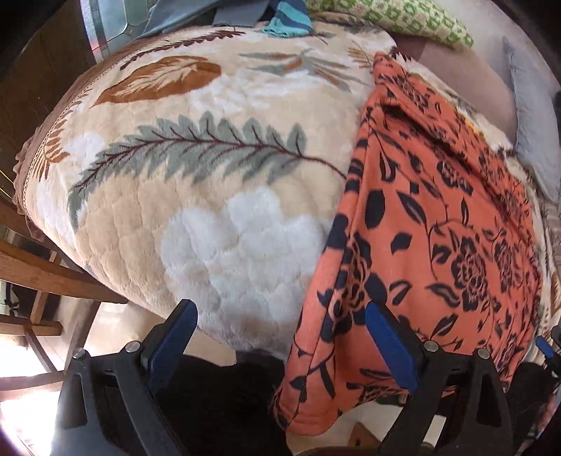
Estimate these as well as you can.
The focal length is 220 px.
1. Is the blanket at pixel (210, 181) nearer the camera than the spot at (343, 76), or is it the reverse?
the blanket at pixel (210, 181)
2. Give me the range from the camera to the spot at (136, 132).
13.9 cm
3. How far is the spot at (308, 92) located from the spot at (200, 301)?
20.0 cm
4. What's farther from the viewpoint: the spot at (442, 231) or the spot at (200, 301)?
the spot at (442, 231)
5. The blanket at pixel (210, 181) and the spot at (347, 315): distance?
12.2 cm
